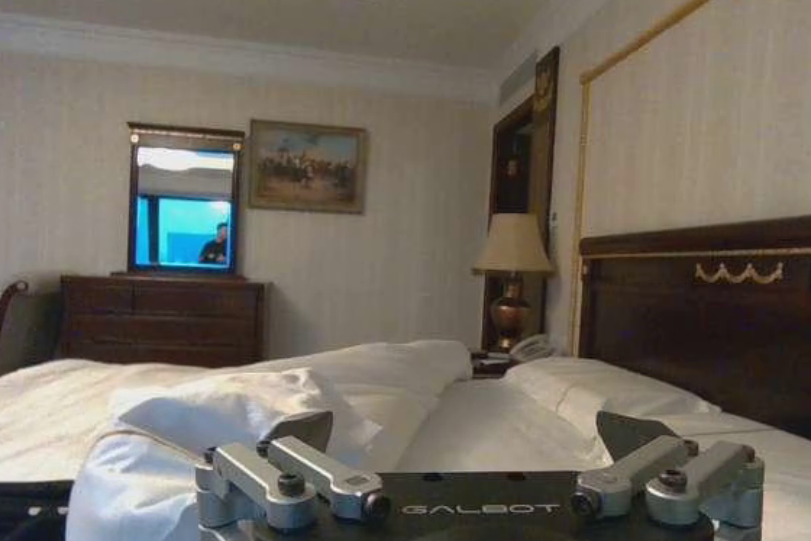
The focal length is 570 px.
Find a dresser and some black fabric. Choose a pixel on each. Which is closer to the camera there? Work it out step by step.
Dresser: at (206, 321), depth: about 341.8 cm
Black fabric: at (16, 519), depth: about 79.4 cm
Compare the depths: 79.4 < 341.8
Closer: black fabric
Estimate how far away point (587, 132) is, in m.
2.697
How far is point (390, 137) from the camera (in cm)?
406.8
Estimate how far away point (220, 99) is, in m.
3.833
